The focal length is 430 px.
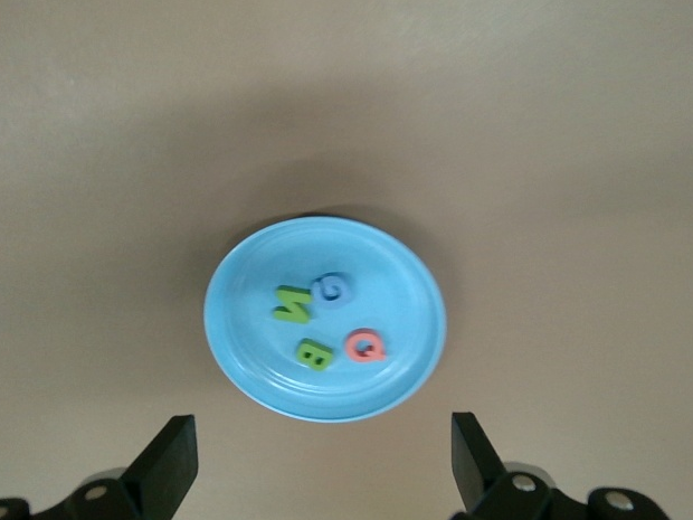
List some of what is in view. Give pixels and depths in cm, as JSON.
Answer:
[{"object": "blue plate", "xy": [239, 330], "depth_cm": 38.1}]

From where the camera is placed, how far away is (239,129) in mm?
324

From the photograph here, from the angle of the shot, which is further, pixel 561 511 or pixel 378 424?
pixel 378 424

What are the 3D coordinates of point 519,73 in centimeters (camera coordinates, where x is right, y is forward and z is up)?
(11.9, 29.6, 12.9)

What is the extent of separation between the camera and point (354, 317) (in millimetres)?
378

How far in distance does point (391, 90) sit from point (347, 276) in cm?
15.0

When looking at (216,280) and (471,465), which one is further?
(216,280)

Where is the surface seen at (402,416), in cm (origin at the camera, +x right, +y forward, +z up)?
(5.6, 42.4, -15.5)

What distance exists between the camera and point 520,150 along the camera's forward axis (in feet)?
1.04

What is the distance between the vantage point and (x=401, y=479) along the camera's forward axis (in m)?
0.46

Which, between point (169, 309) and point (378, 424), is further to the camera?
point (378, 424)

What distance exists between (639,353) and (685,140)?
18.6 centimetres

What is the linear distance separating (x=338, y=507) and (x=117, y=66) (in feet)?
1.56

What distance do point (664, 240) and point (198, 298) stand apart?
38.9 centimetres

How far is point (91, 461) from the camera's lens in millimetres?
476

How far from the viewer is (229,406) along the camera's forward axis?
0.43m

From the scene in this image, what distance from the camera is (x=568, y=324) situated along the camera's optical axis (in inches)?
14.63

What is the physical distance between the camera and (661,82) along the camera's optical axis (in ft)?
0.96
